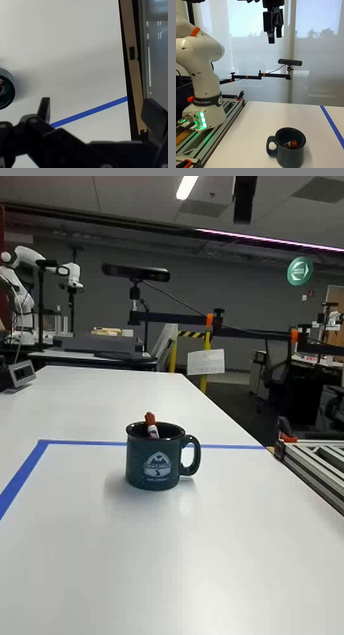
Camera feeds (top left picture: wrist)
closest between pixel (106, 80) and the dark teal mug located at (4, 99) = the dark teal mug located at (4, 99)
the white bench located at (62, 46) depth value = 55 centimetres
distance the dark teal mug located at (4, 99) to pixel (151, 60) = 125 centimetres
